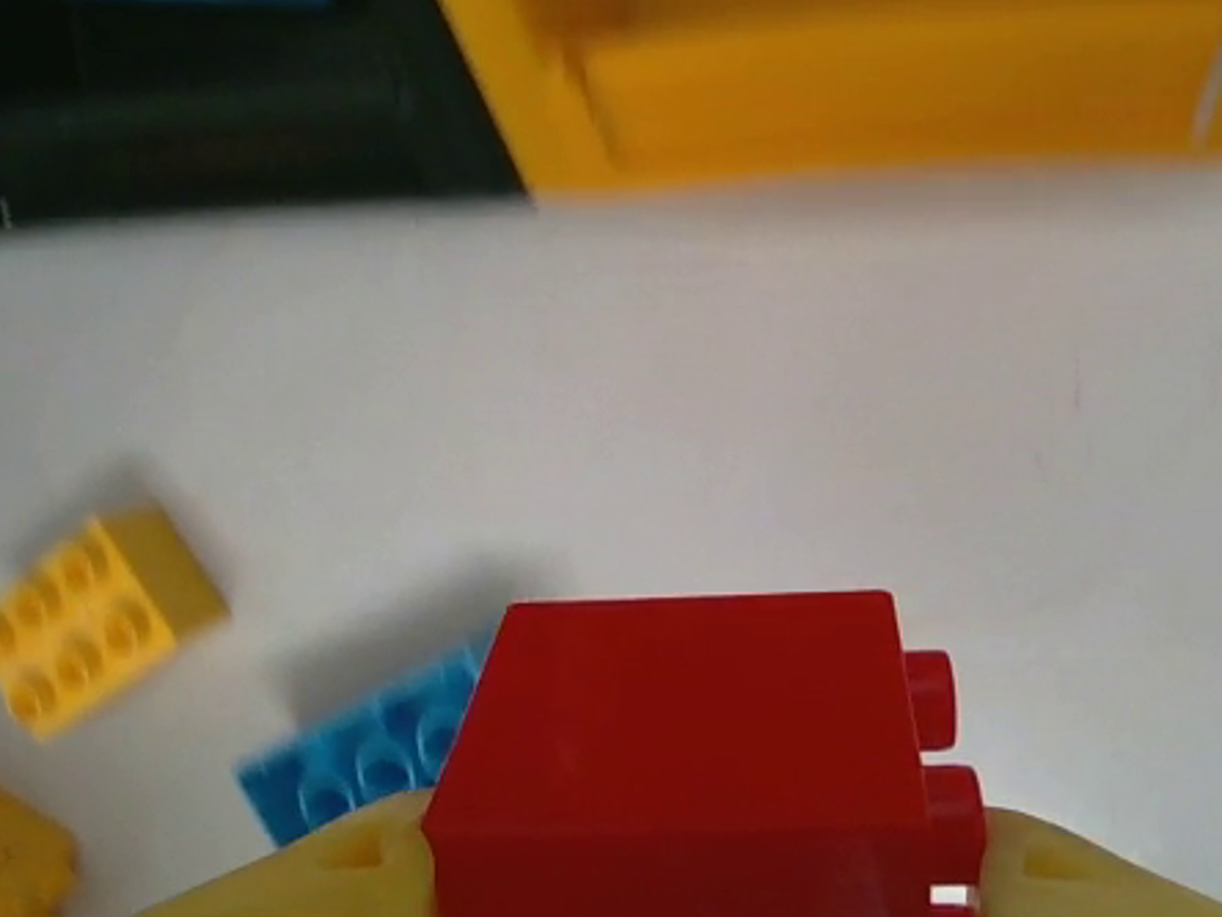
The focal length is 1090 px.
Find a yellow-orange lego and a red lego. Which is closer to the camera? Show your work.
Yellow-orange lego: at (119, 593), depth ≈ 22.9 cm
Red lego: at (689, 824), depth ≈ 8.0 cm
Depths: 8.0 < 22.9
Closer to the camera: red lego
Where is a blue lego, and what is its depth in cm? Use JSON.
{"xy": [378, 750], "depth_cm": 21.9}
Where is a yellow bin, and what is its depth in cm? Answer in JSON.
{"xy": [683, 1], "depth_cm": 19.7}
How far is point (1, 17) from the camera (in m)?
0.207
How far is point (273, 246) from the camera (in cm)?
22.9
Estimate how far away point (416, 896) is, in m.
0.075
